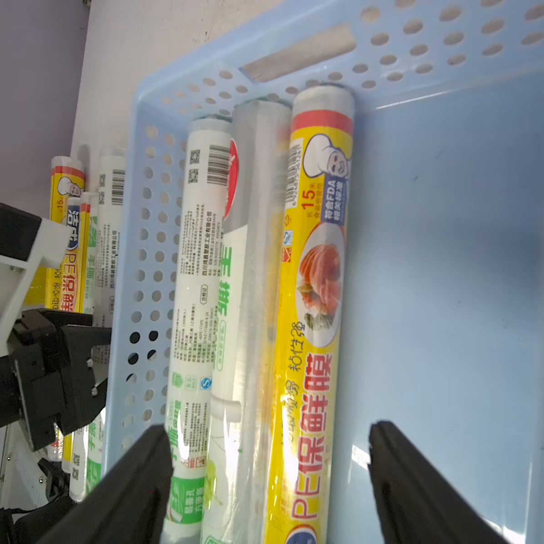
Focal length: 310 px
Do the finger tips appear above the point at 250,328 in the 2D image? No.
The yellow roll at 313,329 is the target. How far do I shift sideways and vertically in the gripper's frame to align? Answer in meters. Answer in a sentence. To center the yellow roll at 313,329 on the tool axis, the gripper moves 0.026 m right and 0.023 m down.
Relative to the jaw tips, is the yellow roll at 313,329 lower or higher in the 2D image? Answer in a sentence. The yellow roll at 313,329 is higher in the 2D image.
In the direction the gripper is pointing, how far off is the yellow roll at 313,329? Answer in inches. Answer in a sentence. In the gripper's forward direction, the gap from the tips to the yellow roll at 313,329 measures 3.2 in.
